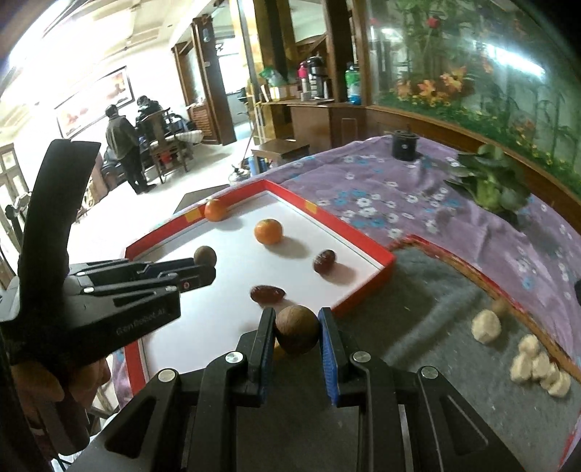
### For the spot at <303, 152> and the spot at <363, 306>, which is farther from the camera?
Looks like the spot at <303, 152>.

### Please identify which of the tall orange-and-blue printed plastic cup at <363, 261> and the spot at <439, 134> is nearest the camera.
No tall orange-and-blue printed plastic cup in view, so I can't say.

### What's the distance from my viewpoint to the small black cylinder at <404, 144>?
Approximately 41 centimeters.

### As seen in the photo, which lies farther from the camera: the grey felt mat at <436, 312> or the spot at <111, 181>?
The spot at <111, 181>, I'd say.

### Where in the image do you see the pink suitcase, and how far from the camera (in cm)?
I don't see a pink suitcase.

